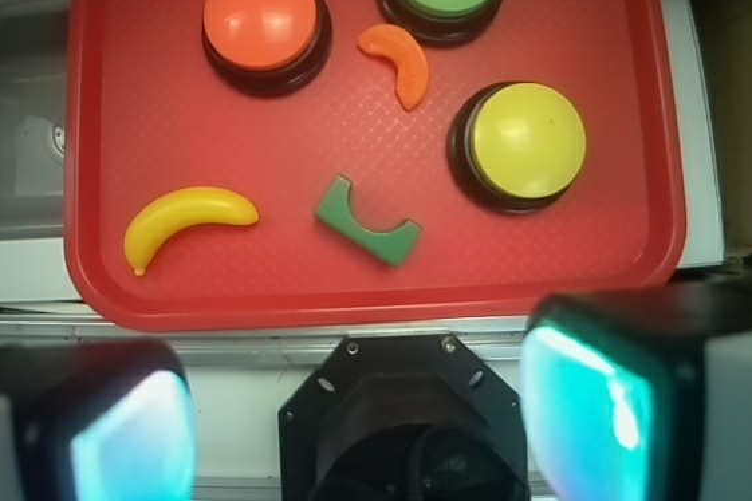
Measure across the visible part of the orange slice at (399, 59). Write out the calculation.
Physical size ~ 5.5 cm
Endpoints: (373, 25), (424, 93)
Size in the image = sqrt((424 - 373)**2 + (93 - 25)**2) = 85 px
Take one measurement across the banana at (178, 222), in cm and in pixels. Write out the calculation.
Physical size ~ 8.1 cm
Endpoints: (124, 248), (241, 194)
Size in the image = sqrt((241 - 124)**2 + (248 - 194)**2) = 129 px
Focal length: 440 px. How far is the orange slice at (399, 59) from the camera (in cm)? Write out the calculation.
Depth = focal length * physical size / size in the image = 440 * 5.5 / 85 = 28.5 cm
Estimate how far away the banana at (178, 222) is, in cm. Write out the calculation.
Depth = focal length * physical size / size in the image = 440 * 8.1 / 129 = 27.6 cm
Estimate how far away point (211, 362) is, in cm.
28.1
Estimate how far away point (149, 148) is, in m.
0.29
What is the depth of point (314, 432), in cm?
27.0
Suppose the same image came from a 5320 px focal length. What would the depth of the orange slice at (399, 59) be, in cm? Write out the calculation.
Depth = focal length * physical size / size in the image = 5320 * 5.5 / 85 = 344.2 cm
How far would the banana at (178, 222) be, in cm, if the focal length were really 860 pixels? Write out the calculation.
Depth = focal length * physical size / size in the image = 860 * 8.1 / 129 = 54.0 cm
